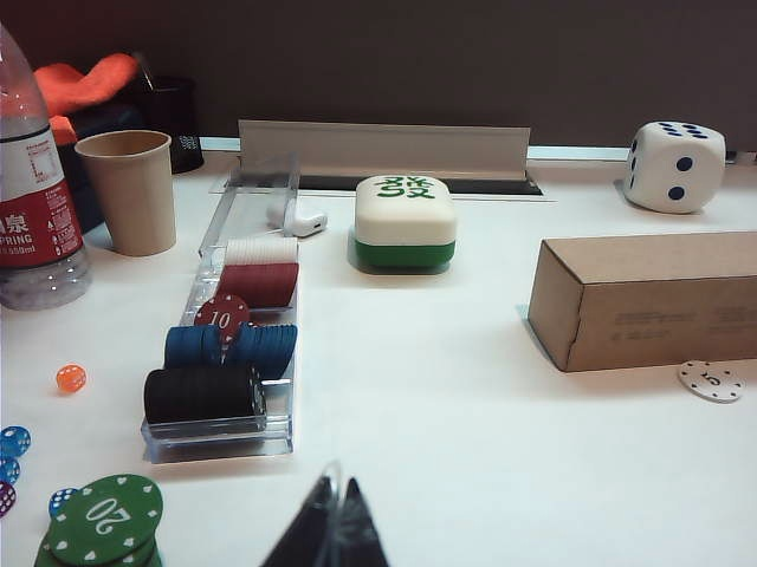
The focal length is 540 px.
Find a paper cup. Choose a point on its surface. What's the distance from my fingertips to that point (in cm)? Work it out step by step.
Where the fingertips would meet: pixel (336, 499), depth ≈ 9.5 cm
Paper cup: pixel (128, 191), depth ≈ 44.6 cm
Forward = object depth - fingertip depth = 44.6 - 9.5 = 35.1 cm
Right of the fingertips ≈ -20.6 cm
Down from the fingertips ≈ -11.5 cm
Total distance = sqrt(forward^2 + right^2 + down^2) = sqrt(35.1^2 + (-20.6)^2 + (-11.5)^2) = 42.3 cm
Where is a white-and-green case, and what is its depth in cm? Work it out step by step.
Position in the image: (405, 220)
Opposite edges: (354, 223), (456, 225)
Size in the image = sqrt((456 - 354)^2 + (225 - 223)^2) = 102 px
Actual size ≈ 8.4 cm
Depth = focal length * actual size / size in the image = 540 * 8.4 / 102 = 44.5 cm
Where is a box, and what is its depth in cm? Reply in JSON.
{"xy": [646, 301], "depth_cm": 33.7}
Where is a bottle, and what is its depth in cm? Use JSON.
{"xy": [30, 201], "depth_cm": 36.6}
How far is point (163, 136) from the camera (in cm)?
47.7
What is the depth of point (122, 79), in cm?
60.3
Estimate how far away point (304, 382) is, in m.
0.342
